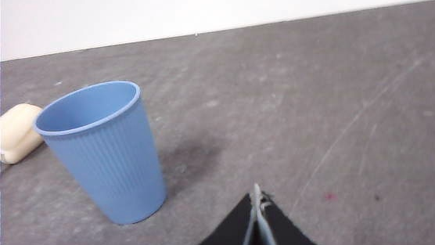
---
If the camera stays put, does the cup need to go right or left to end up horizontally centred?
right

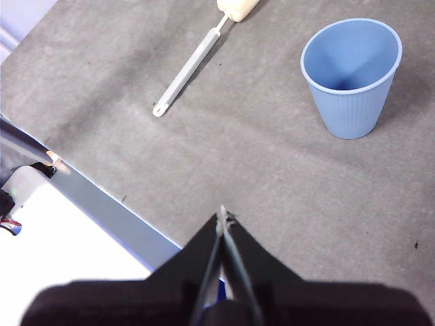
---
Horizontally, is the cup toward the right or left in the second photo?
right

